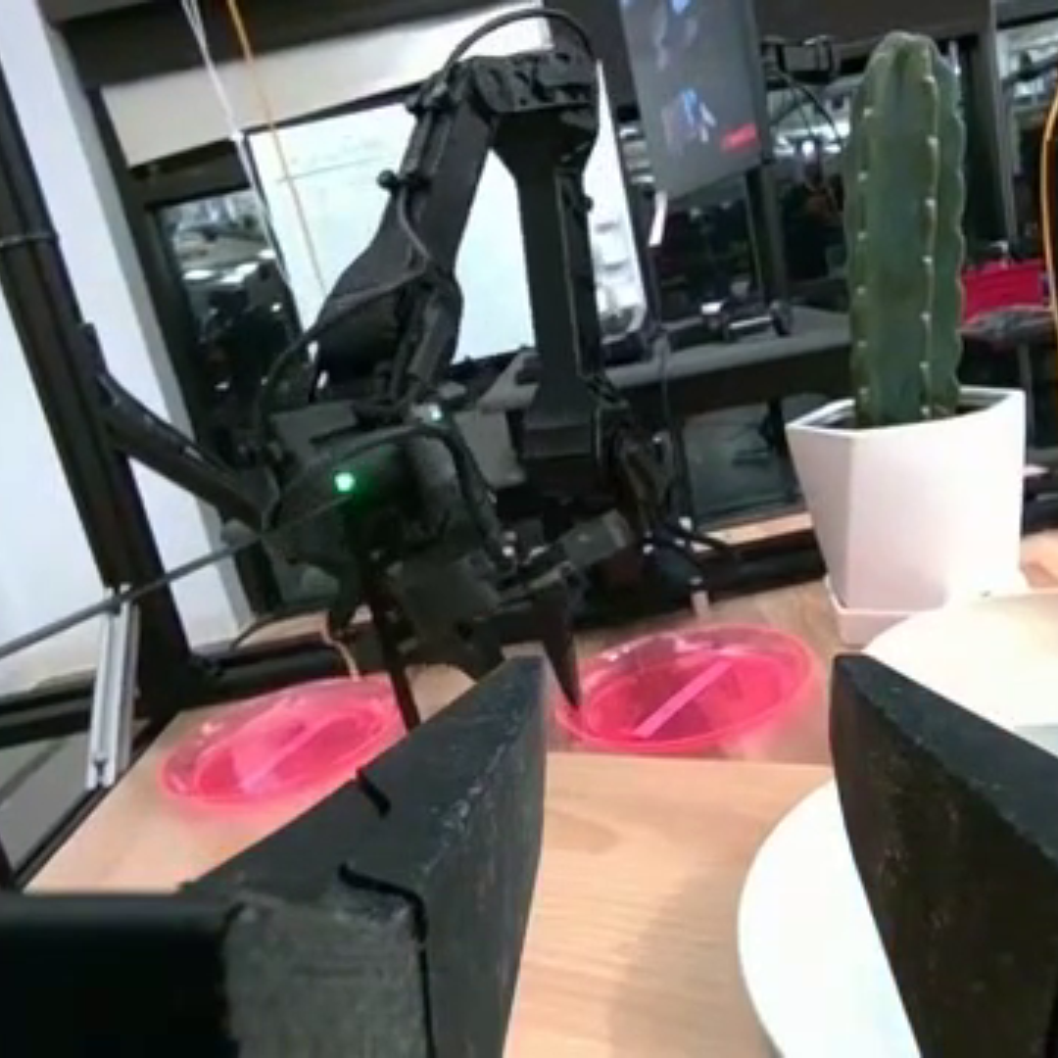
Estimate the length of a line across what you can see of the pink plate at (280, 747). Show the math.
True size ~ 15.2 cm
Opposite edges: (163, 776), (397, 718)
Size in pixels = sqrt((397 - 163)**2 + (776 - 718)**2) = 241 px
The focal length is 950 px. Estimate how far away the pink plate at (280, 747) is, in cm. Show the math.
Distance = focal length * true size / size in pixels = 950 * 15.2 / 241 = 59.9 cm
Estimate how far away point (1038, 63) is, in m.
3.260
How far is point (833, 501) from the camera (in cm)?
59.4
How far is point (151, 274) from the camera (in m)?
3.274
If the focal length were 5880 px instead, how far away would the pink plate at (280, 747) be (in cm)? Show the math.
Distance = focal length * true size / size in pixels = 5880 * 15.2 / 241 = 370.9 cm
